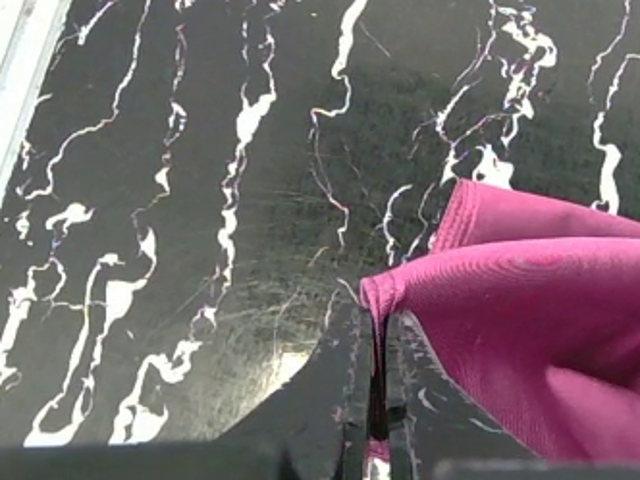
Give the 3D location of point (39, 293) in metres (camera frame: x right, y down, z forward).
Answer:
(-0.135, 0.026, 0.380)

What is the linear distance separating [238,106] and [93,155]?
0.076 m

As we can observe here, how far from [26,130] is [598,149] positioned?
0.287 metres

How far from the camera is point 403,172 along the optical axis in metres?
0.365

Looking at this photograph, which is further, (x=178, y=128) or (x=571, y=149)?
(x=178, y=128)

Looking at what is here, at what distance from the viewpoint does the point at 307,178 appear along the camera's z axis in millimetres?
371

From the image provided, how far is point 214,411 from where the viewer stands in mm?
359

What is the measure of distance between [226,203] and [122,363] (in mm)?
91

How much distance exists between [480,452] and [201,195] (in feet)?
1.005

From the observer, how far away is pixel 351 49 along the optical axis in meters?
0.379

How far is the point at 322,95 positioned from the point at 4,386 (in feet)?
0.682

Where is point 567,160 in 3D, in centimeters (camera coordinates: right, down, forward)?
(12.0, -3.8, 35.5)

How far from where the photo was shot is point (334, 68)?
0.379m

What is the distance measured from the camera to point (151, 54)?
0.393 meters

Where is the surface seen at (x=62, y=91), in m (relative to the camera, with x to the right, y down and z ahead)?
(-0.130, -0.076, 0.396)

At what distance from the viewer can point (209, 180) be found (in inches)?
14.88

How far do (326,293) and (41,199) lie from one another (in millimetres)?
151

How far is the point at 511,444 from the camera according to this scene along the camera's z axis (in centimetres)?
8.1

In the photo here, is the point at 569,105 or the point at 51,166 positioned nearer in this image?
the point at 569,105

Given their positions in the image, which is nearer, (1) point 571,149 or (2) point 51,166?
(1) point 571,149

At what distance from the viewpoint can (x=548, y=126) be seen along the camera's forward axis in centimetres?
35.9
